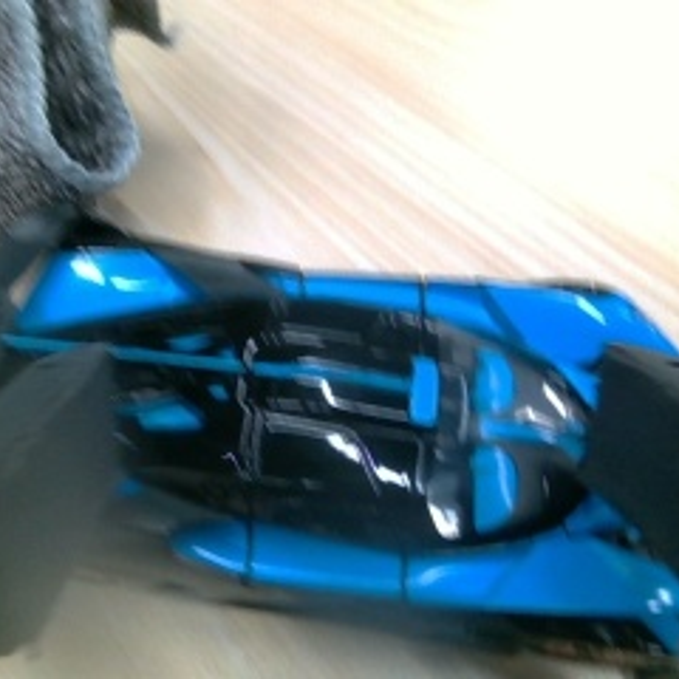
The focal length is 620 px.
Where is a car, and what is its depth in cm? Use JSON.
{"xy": [352, 408], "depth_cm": 10.0}
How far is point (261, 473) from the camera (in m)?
0.098
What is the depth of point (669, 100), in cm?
18.4
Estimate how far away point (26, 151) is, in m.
0.129
